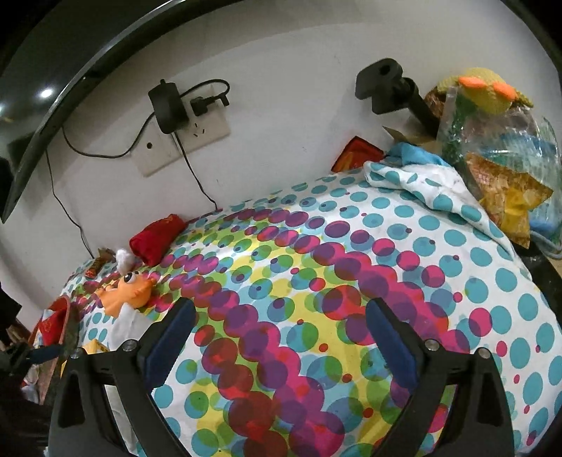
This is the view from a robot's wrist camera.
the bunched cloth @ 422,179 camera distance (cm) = 20
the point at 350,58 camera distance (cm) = 23
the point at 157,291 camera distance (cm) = 25
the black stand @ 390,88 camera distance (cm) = 19
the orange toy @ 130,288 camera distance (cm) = 21
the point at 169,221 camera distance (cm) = 34
